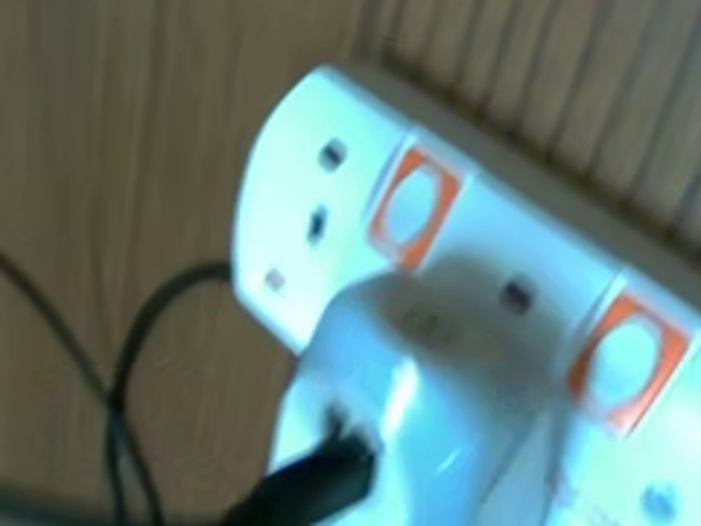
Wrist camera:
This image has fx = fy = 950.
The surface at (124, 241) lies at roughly 33.9 centimetres from the camera.
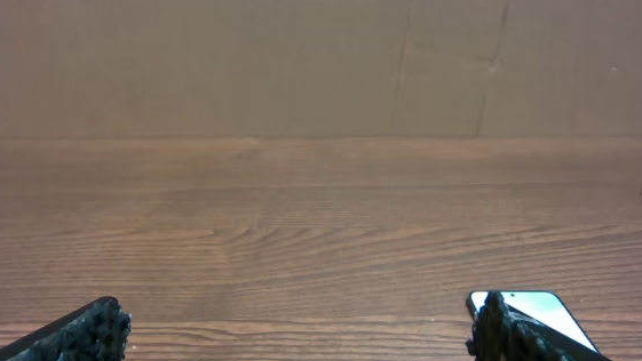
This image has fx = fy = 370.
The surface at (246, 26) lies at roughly 54.1 centimetres from the camera.
